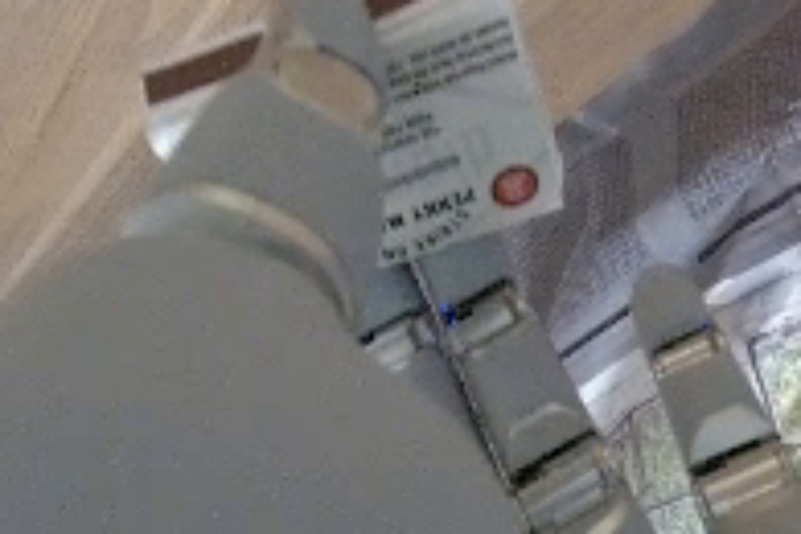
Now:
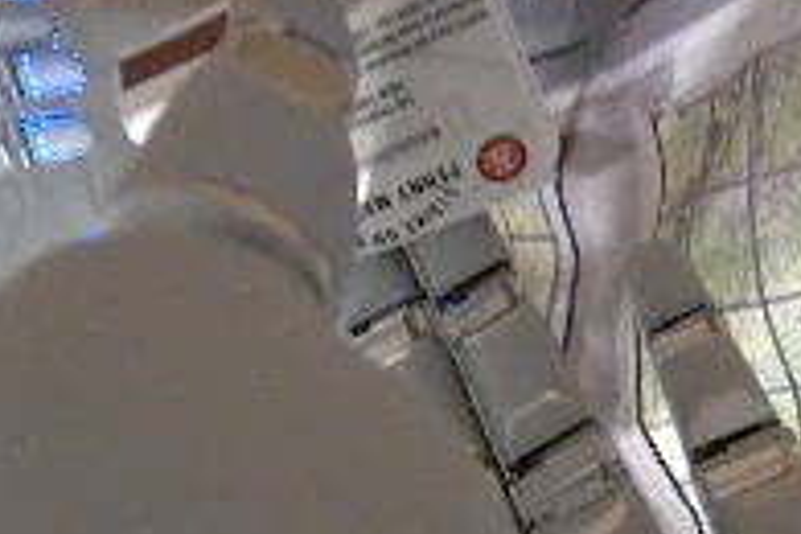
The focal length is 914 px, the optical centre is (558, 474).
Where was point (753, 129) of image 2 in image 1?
[637, 471]
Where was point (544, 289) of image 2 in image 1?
out of view
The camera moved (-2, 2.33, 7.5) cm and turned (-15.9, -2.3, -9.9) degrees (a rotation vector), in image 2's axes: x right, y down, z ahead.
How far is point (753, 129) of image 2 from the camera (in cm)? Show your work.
Same point in image 1: (637, 471)
Lens distortion: small, but non-square pixels can throw off triangulation
Estimated depth ≈ 55.2 cm
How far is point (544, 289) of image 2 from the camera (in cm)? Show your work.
Same point in image 1: out of view, so can't triangulate
Estimated depth ≈ 74.2 cm
